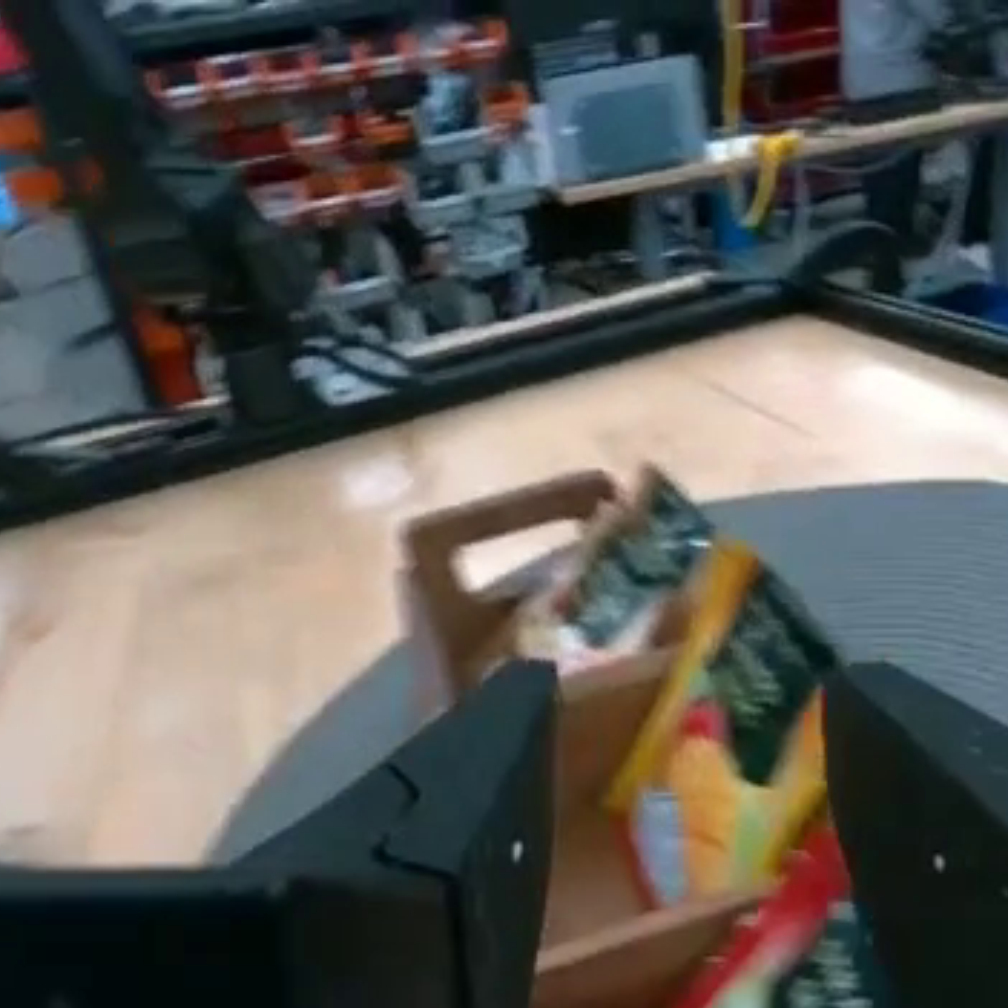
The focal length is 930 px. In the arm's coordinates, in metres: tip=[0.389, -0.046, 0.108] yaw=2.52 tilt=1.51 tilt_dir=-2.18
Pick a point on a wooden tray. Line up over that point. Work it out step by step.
Wooden tray: at (504, 598)
Going straight down, the gripper lands: below the image
Offset right in the image ≈ -0.055 m
Offset up in the image ≈ 0.165 m
Image right, in the arm's axes = (cos(yaw), sin(yaw)) = (cos(2.52), sin(2.52)) = (-0.813, 0.582)
Image up, in the arm's axes = (-sin(yaw), cos(yaw)) = (-0.582, -0.813)
Move = offset right × image right + offset up × image up = -0.055 × (-0.813, 0.582) + 0.165 × (-0.582, -0.813) = (-0.051, -0.166) m
Goal = tip + move = (0.389, -0.046) + (-0.051, -0.166) = (0.338, -0.212) m
Distance to move = √((-0.051)² + (-0.166)²) = 0.174 m
Already lined up (within 0.02 m)? 0.174 ≥ 0.02, so no
